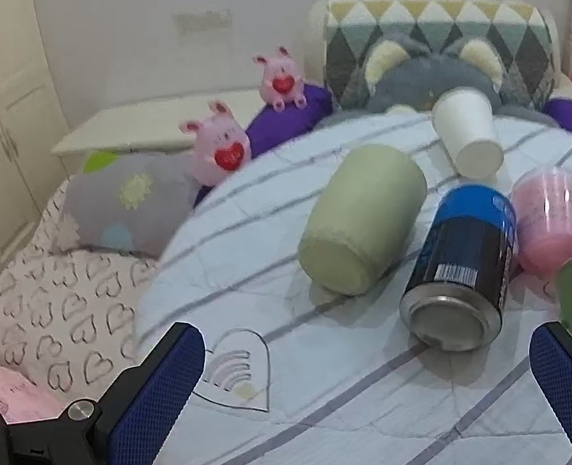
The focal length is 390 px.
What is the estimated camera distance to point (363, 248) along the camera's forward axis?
248mm

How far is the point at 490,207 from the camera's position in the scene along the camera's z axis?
0.792ft

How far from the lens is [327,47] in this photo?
101.0 cm

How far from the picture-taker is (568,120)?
716 mm

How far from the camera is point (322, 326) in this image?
263 mm

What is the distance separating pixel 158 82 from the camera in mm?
1469

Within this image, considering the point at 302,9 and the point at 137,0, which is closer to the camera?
the point at 302,9

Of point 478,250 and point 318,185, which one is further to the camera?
point 318,185

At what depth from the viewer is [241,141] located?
0.676m

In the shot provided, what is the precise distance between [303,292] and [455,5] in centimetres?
103.0

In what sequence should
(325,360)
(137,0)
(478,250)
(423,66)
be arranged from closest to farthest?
(478,250)
(325,360)
(423,66)
(137,0)

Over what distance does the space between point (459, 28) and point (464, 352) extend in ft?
3.199

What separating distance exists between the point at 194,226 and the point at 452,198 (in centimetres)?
23.7

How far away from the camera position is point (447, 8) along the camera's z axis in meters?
0.913

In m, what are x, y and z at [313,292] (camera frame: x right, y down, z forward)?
(0.020, 0.044, 0.288)

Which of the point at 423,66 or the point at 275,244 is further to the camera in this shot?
the point at 423,66

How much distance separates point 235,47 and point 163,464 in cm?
133.8

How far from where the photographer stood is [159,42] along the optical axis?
4.412 feet

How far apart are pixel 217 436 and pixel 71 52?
183.2 centimetres

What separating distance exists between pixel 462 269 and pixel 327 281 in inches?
3.94

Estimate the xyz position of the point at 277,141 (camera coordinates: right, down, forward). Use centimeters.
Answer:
(-2.1, -18.8, 81.5)

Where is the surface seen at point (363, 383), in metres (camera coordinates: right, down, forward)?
(0.044, 0.092, 0.224)

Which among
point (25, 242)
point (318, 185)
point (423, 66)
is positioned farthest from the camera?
point (25, 242)
